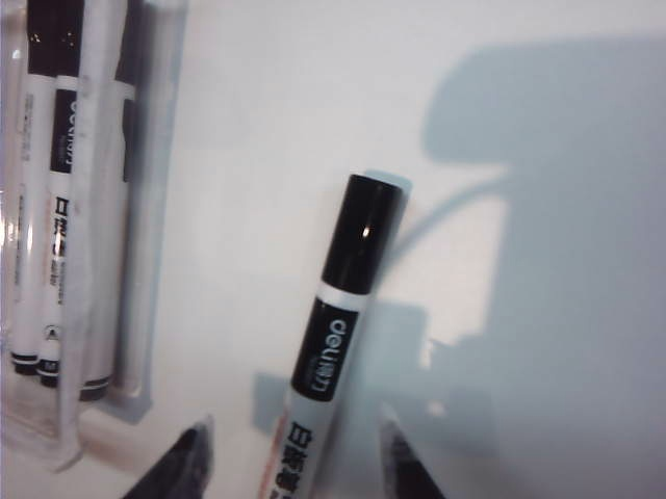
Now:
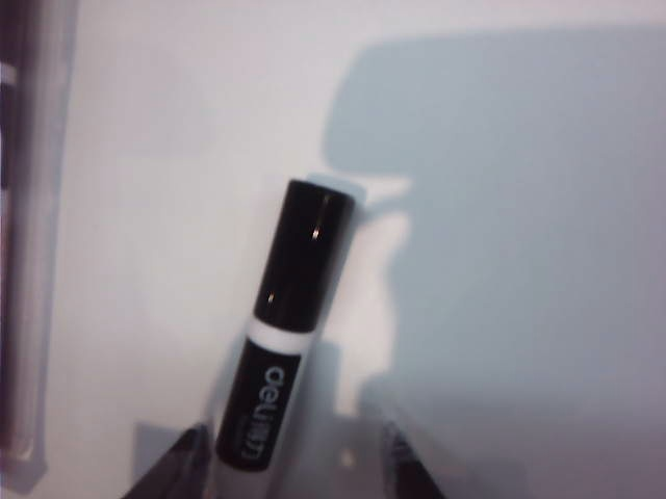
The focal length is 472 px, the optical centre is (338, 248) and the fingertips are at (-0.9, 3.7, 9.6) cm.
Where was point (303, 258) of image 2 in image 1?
[359, 236]
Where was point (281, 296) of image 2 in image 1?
[343, 266]
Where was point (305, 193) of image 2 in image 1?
[361, 185]
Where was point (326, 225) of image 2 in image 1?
[378, 210]
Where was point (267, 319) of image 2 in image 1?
[332, 283]
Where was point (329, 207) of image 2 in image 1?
[381, 196]
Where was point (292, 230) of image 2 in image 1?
[351, 213]
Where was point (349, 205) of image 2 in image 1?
[397, 195]
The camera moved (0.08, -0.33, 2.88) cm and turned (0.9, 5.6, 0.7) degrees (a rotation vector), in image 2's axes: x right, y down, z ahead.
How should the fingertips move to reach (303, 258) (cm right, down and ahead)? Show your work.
Same point in image 1: (359, 236)
Lens distortion: small
Without the rotation = (359, 236) rotated by (-0.9, -5.6, -0.7) degrees = (313, 243)
Parallax in y = 243 - 258 = -15 px
Pixels from centre = 243 - 248 = -5 px
Depth = (focal length × move down - pixels from centre × move ahead) / parallax = (472 × (-0.33) - (-5) × 2.88) / (-15) = (-155.76 - (-14.4)) / (-15) = -141.36 / (-15) = 9.4 cm
Right of the camera = (x - centre x) × depth / focal length = (303 - 338) × 9.4 / 472 = -0.7 cm
Down from the camera = (y - centre y) × depth / focal length = (258 - 248) × 9.4 / 472 = 0.2 cm
Offset = (right, down, depth) - fingertips = (-0.7, 0.2, 9.4) - (-0.9, 3.7, 9.6) = (0.2, -3.5, -0.2) cm
If I closed now, would that point be between the fingertips? no
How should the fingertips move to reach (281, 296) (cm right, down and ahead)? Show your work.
Same point in image 1: (343, 266)
Lens distortion: small
Without the rotation = (343, 266) rotated by (-0.9, -5.6, -0.7) degrees = (297, 274)
Parallax in y = 274 - 296 = -22 px
Pixels from centre = 274 - 248 = 26 px
Depth = (focal length × move down - pixels from centre × move ahead) / parallax = (472 × (-0.33) - 26 × 2.88) / (-22) = (-155.76 - 74.88) / (-22) = -230.64 / (-22) = 10.5 cm
Right of the camera = (x - centre x) × depth / focal length = (281 - 338) × 10.5 / 472 = -1.3 cm
Down from the camera = (y - centre y) × depth / focal length = (296 - 248) × 10.5 / 472 = 1.1 cm
Offset = (right, down, depth) - fingertips = (-1.3, 1.1, 10.5) - (-0.9, 3.7, 9.6) = (-0.4, -2.6, 0.9) cm
If I closed now, would that point be between the fingertips? no
